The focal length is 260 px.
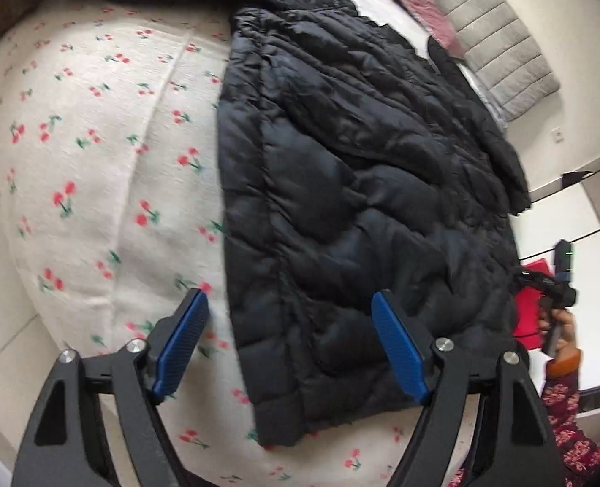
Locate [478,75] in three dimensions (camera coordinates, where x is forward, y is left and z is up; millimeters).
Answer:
(1082, -1141, 1029)

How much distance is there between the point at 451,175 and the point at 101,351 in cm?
34.5

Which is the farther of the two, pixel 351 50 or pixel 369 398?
pixel 351 50

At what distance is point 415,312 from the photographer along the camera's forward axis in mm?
165

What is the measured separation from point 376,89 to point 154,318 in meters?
0.291

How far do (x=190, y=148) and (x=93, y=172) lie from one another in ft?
0.194

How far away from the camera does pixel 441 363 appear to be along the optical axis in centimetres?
6.5

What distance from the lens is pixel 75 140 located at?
0.313 ft

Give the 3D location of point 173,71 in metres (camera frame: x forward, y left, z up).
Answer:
(0.139, 0.089, 0.122)

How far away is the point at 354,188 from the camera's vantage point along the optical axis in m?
0.164

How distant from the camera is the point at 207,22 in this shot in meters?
0.168

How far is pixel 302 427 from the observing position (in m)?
0.114

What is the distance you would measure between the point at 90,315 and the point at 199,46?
8.18 inches

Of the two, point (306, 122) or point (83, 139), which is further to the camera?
point (306, 122)

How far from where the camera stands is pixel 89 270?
0.297 ft

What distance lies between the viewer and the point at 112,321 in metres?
0.091

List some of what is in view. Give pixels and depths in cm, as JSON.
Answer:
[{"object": "bed sheet", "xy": [101, 160], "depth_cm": 10.4}, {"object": "jacket", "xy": [354, 197], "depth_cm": 16.0}]

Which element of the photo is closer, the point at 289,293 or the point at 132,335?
the point at 132,335
